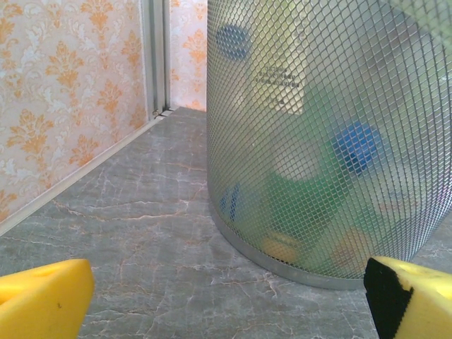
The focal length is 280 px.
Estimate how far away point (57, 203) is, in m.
0.272
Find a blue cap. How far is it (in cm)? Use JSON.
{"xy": [357, 145], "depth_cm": 13.8}
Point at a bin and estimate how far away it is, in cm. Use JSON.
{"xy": [283, 85], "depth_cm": 13.6}
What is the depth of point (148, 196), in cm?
29.1
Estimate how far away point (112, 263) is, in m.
0.220
